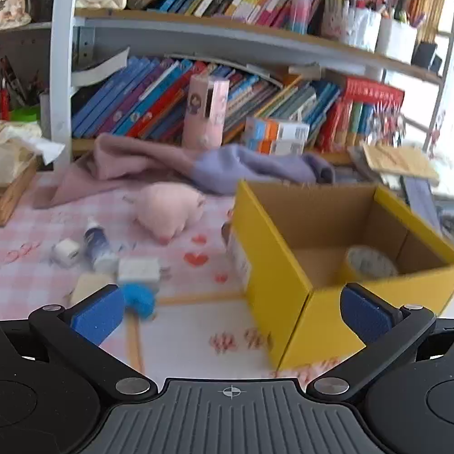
Operator: Is it false or true that the tape roll @ 370,262 lies on the side of the pink plush pig @ 168,209 opposite the right?
Robot: False.
Operator: Is the small bottle @ 94,243's center x pixel coordinate less than the pink plush pig @ 168,209's?
Robot: Yes.
Operator: Taking x as the pixel column, increasing rightward, which object would argmin over x return: the white cube @ 66,250 or the tape roll @ 370,262?
Robot: The white cube.
